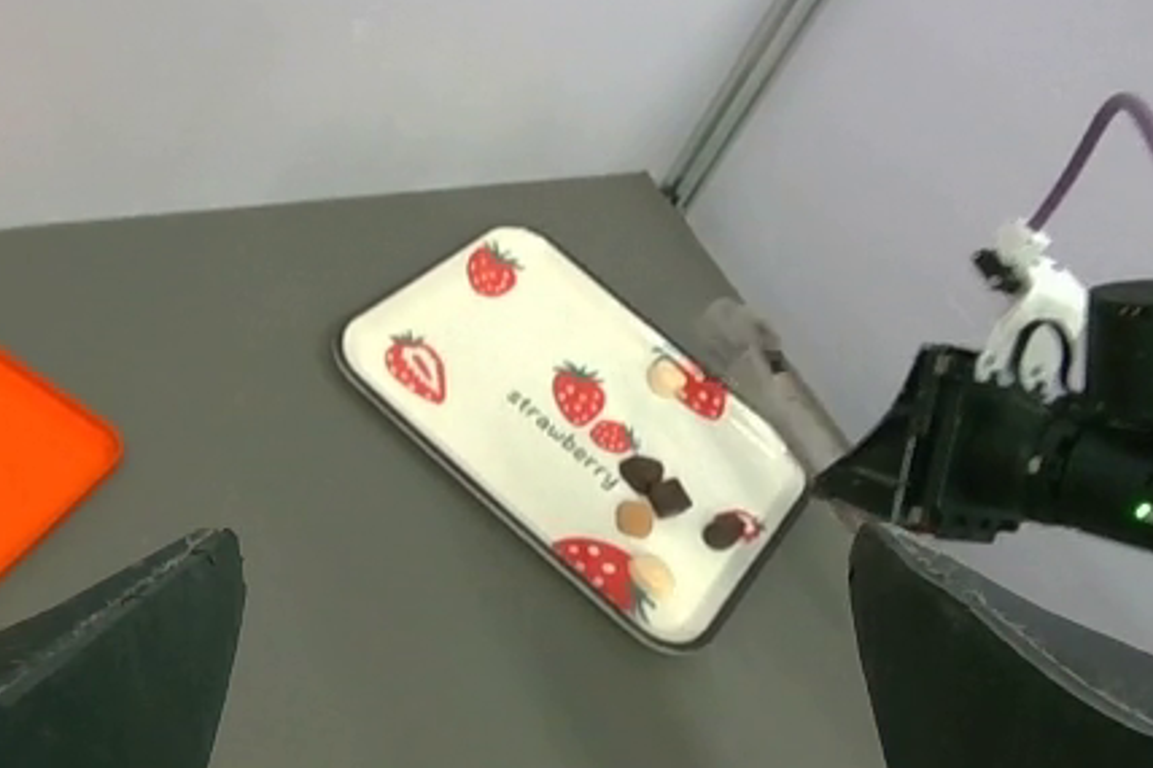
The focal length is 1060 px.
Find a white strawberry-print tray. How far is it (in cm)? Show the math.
Position in the image: (507, 362)
Endpoints: (414, 281), (750, 572)
Apparent size = √((750 − 414)² + (572 − 281)²) = 444 px
True size ≈ 35.0 cm
Depth = focal length × true size / apparent size = 1060 × 35.0 / 444 = 83.6 cm
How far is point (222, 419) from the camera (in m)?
0.71
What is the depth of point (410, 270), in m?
0.87
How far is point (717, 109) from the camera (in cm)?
104.4
